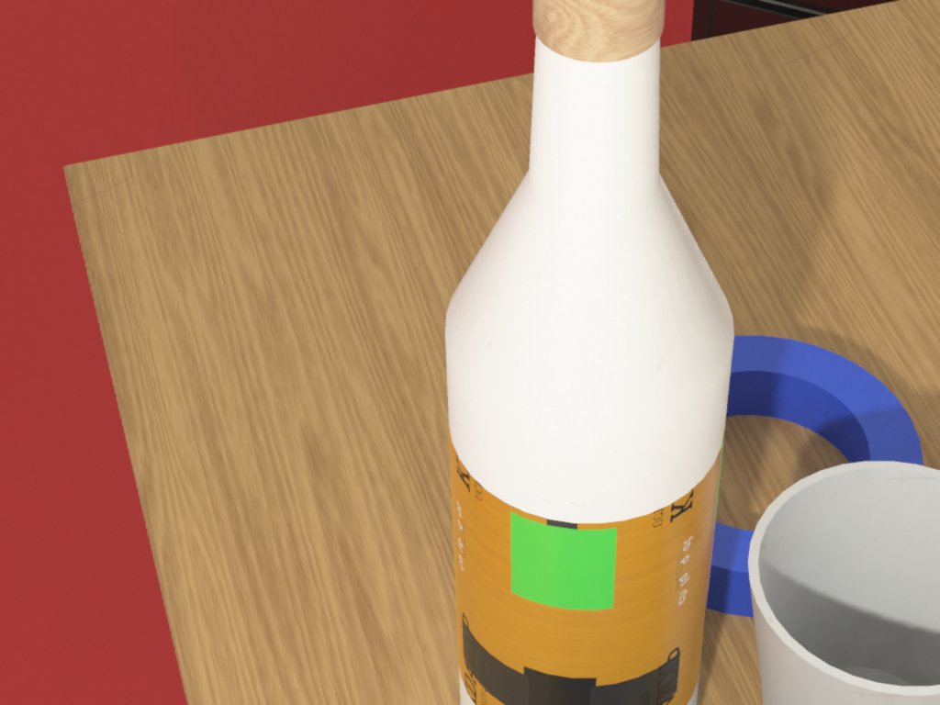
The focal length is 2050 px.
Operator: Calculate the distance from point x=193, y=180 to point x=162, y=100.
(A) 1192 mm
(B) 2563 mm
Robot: A
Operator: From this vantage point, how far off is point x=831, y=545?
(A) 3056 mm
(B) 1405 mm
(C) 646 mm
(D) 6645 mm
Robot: C
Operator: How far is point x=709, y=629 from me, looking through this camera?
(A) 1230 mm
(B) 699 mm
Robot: B
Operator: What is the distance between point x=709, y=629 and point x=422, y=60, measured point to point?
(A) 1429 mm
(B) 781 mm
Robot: A
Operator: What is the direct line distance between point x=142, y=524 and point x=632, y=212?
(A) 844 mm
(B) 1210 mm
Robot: B
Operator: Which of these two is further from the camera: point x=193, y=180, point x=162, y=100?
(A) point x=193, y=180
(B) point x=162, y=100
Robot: B
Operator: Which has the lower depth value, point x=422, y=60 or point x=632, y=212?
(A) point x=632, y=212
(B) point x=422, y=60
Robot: A
